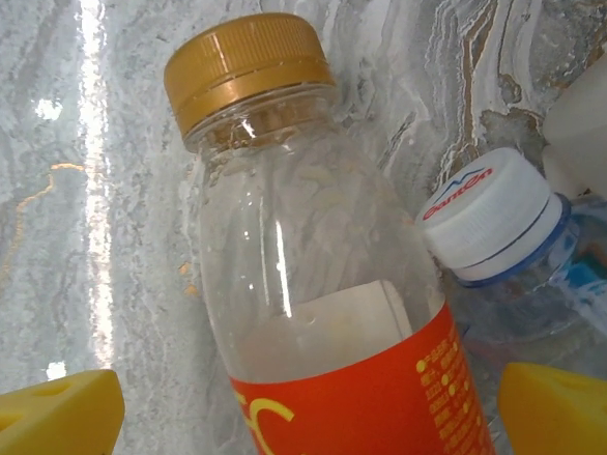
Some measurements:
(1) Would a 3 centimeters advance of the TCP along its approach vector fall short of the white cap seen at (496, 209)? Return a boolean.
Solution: false
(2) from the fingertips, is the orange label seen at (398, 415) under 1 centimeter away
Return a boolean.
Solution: false
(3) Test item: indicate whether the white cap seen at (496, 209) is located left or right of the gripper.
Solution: right
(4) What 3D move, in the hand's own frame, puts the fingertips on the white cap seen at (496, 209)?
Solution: 4.2 centimeters to the right, 3.8 centimeters up and 1.4 centimeters forward
